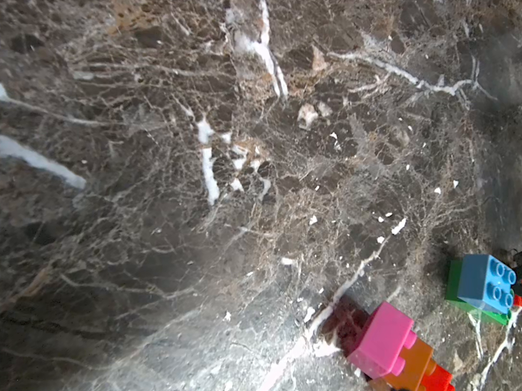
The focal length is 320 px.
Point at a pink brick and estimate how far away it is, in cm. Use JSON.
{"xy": [386, 336], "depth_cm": 17.8}
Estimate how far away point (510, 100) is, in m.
0.353
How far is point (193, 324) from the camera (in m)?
0.151
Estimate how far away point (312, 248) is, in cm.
19.2
